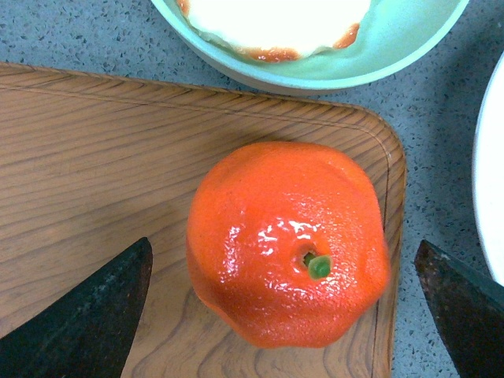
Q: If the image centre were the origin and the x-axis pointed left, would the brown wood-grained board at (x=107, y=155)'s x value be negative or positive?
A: positive
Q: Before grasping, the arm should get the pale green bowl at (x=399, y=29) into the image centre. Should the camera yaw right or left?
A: right
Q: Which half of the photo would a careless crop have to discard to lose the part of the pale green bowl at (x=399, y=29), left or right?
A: right
